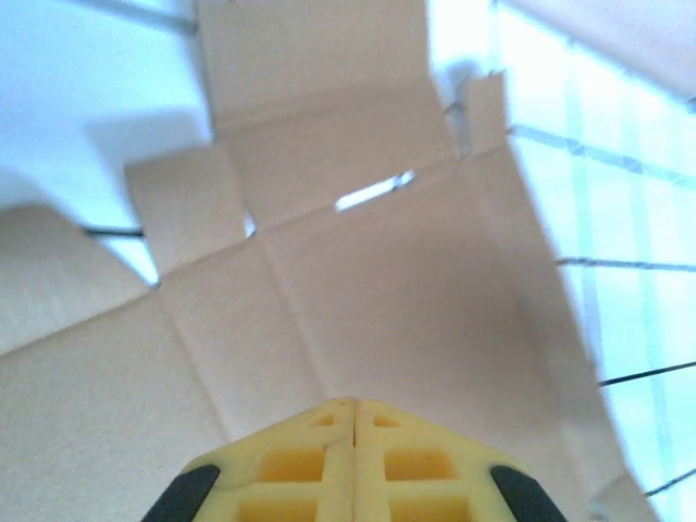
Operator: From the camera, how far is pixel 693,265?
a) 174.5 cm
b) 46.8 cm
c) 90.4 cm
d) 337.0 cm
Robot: b) 46.8 cm
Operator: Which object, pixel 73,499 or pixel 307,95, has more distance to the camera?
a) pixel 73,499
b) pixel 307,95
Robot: b) pixel 307,95
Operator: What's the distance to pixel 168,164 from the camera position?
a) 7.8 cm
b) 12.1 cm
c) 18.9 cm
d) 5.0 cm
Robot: c) 18.9 cm
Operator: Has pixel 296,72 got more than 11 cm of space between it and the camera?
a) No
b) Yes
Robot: b) Yes
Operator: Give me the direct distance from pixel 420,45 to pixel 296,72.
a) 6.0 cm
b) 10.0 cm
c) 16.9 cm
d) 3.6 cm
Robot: b) 10.0 cm
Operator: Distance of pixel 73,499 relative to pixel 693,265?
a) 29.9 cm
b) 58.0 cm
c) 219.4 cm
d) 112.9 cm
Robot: b) 58.0 cm
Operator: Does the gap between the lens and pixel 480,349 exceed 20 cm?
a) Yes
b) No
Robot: a) Yes
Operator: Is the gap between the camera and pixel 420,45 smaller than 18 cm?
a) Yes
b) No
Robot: b) No
